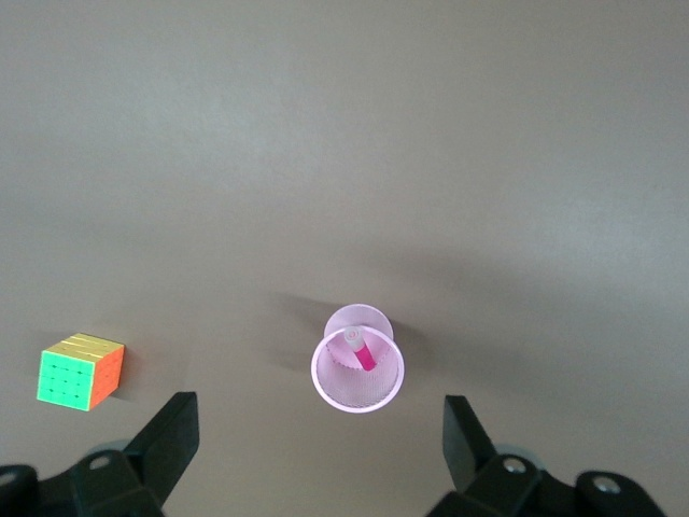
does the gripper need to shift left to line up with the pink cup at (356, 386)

no

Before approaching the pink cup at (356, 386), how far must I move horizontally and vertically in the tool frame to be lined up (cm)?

The gripper should go 2.0 centimetres to the right and 9.9 centimetres down.

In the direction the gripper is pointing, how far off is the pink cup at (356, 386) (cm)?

28.8 centimetres from the fingertips.

